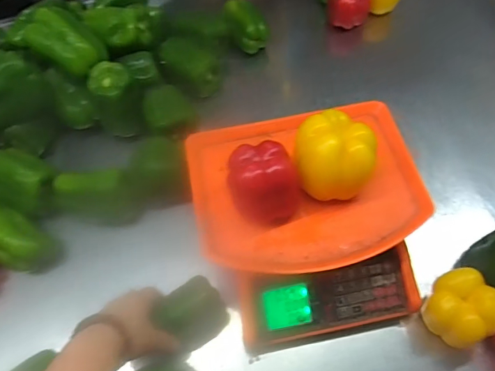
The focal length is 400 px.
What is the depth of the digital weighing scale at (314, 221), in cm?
54.0
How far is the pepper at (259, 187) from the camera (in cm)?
47.2
